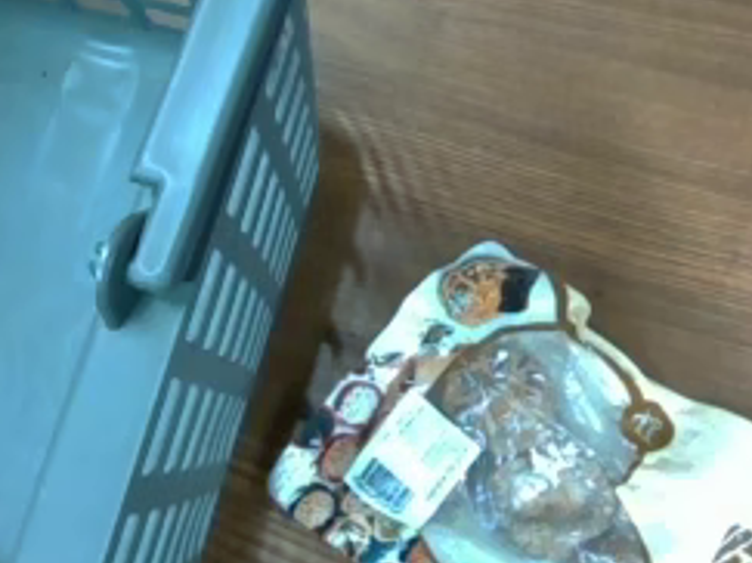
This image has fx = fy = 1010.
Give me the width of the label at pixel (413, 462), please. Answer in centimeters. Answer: Probably around 4.0 cm.
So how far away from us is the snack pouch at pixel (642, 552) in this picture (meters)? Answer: It's roughly 0.401 m from the lens.
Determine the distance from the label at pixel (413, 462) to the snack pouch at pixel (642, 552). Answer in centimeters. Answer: Roughly 9.9 cm.
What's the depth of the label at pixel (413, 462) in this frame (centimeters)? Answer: Somewhere near 41.8 cm.
